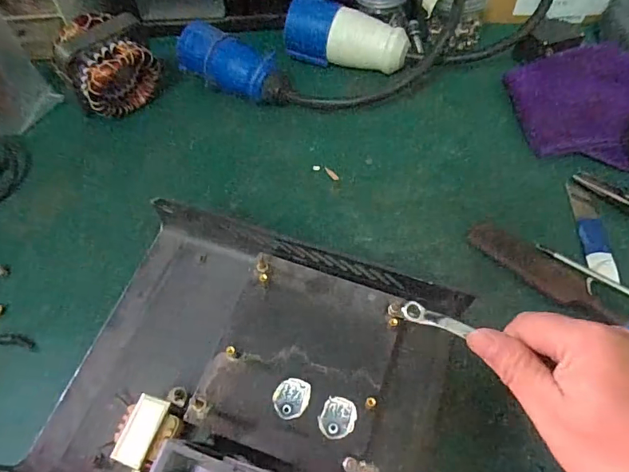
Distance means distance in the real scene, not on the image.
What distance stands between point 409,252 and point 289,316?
132 millimetres

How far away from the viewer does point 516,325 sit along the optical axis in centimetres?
24.2

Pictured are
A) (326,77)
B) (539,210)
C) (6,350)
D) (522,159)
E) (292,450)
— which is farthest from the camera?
(326,77)

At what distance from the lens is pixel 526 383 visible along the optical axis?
220 millimetres

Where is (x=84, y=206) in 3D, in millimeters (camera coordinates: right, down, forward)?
(-209, -27, 405)

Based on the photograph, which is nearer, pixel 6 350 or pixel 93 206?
pixel 6 350

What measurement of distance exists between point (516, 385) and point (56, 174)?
0.431m

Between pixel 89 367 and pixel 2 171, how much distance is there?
0.862ft

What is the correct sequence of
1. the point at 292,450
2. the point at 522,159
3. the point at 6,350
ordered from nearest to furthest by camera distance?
the point at 292,450, the point at 6,350, the point at 522,159

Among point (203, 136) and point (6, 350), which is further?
point (203, 136)

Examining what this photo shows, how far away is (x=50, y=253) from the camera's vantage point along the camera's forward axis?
1.242 feet

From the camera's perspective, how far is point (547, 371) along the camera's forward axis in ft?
0.724

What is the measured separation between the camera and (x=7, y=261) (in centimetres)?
38.1

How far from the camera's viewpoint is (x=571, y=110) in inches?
17.23

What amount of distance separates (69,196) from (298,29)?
11.79 inches

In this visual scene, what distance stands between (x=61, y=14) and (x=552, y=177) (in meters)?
0.576

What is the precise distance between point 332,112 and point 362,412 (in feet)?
1.065

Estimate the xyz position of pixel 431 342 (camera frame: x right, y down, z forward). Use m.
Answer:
(0.079, 0.072, 0.300)

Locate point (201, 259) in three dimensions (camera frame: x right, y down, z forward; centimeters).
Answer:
(-8.3, 1.7, 32.8)

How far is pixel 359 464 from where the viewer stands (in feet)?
0.754

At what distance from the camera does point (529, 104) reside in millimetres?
452

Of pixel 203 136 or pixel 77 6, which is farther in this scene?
pixel 77 6

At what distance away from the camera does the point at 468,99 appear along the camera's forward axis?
47.9cm
